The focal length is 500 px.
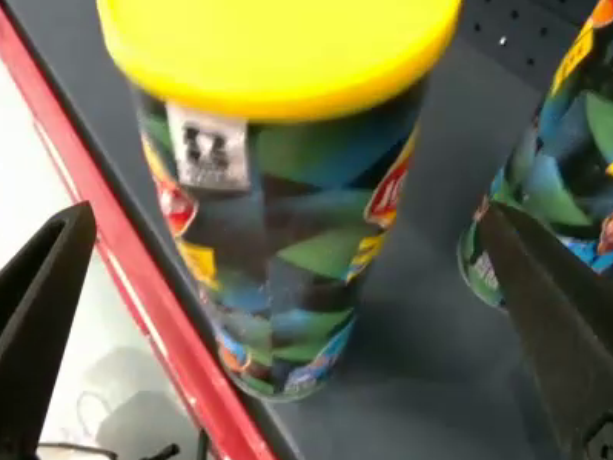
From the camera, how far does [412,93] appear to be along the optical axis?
0.10 meters

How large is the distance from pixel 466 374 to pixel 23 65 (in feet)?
1.33

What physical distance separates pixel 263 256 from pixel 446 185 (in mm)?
225

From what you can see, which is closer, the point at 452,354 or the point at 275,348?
the point at 275,348

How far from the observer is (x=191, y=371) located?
0.877 feet

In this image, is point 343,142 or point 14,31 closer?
point 343,142

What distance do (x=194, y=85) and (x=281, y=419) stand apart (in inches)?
7.62

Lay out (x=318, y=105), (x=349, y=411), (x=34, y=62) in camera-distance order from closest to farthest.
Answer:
(x=318, y=105), (x=349, y=411), (x=34, y=62)

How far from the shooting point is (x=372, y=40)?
8.6 centimetres

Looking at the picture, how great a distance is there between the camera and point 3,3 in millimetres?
454

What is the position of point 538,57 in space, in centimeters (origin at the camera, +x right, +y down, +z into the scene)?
(15.8, -11.7, 36.1)

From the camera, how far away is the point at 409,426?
0.24m

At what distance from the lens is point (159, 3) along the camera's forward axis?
9.3 cm

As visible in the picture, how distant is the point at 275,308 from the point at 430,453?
12.4cm

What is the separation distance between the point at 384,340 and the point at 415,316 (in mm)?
23

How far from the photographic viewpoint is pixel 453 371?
0.836 ft

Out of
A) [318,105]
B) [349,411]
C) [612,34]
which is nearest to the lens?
[318,105]

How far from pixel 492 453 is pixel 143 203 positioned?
236 mm

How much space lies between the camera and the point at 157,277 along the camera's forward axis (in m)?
0.29

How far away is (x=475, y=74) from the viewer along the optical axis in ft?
1.27

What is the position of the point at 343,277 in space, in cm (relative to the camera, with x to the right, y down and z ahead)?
(1.1, 1.5, 15.4)

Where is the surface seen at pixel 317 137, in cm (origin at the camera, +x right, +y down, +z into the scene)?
(0.2, -1.7, 9.4)
